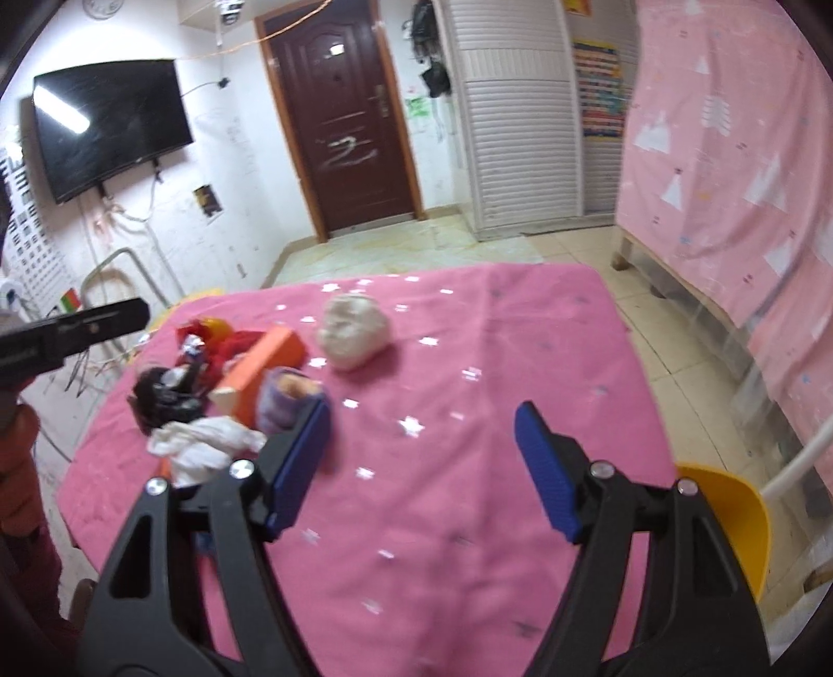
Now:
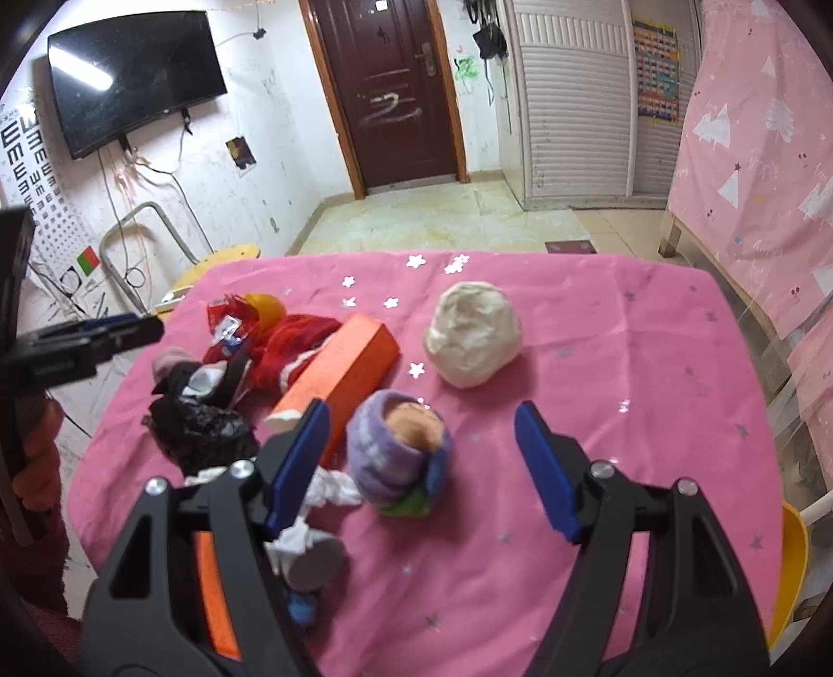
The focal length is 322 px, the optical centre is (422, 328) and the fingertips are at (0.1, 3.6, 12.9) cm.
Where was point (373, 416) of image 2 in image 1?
[269, 379]
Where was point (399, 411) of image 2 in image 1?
[286, 376]
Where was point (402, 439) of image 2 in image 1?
[283, 390]
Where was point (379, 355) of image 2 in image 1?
[290, 352]
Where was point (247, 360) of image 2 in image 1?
[203, 363]
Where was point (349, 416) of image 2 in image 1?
[259, 386]
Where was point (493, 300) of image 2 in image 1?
[362, 304]
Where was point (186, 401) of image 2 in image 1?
[158, 387]
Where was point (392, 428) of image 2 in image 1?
[278, 385]
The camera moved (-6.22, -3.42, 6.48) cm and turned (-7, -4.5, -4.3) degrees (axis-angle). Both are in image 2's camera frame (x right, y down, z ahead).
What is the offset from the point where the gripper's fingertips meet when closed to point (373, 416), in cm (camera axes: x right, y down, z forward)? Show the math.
Match in image 1: (269, 379)
Lens distortion: small
With the camera's turn undone = (269, 379) rotated by (7, 4.5, 4.3) degrees = (298, 328)
Disparity in y = 328 − 416 = -88 px
Pixels from centre = 328 − 328 = 0 px
Depth = (focal length × move down − pixels from centre × move ahead) ÷ disparity = (322 × (-3.42) − 0 × 6.48) ÷ (-88) = (-1101.24 − 0) ÷ (-88) = -1101.24 ÷ (-88) = 12.5 cm
Right of the camera ≈ -2.0 cm
Down from the camera ≈ 3.6 cm
From the fingertips = (right, down, depth) − fingertips = (-2.0, 3.6, 12.5) − (0.1, 3.6, 12.9) = (-2.1, 0.0, -0.4) cm
Would closing now pinch that exact spot? maybe
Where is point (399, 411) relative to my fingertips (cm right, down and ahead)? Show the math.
Match in image 1: (286, 376)
Lens distortion: too large to triangulate
Depth ≈ 13.0 cm
Right of the camera ≈ -1.0 cm
Down from the camera ≈ 3.5 cm
From the fingertips = (right, down, depth) − fingertips = (-1.0, 3.5, 13.0) − (0.1, 3.6, 12.9) = (-1.1, -0.1, 0.1) cm
Would closing now pinch that exact spot? yes
